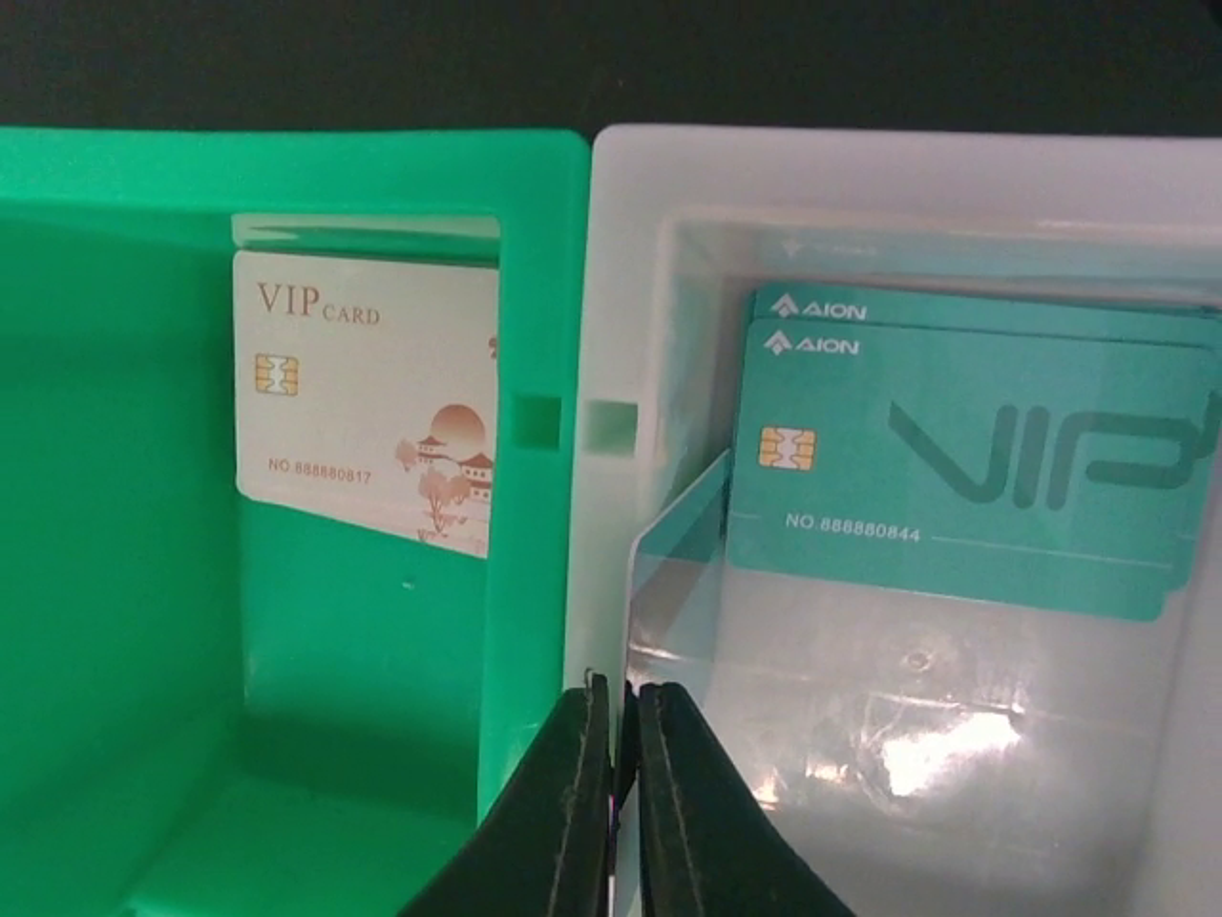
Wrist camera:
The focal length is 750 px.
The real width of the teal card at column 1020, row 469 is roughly 5 cm.
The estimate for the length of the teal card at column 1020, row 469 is 9 cm.
